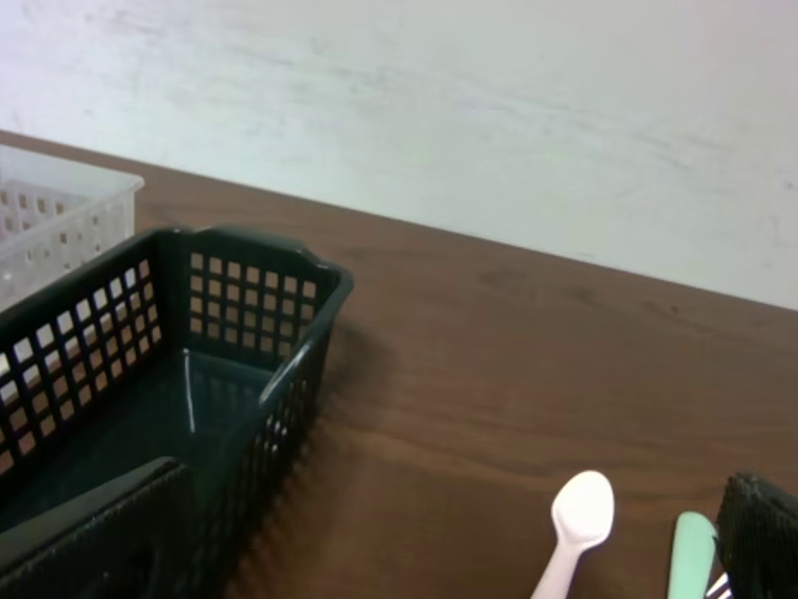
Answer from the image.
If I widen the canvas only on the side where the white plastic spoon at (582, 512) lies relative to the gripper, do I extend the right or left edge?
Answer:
Right
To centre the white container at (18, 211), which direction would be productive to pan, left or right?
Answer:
Left
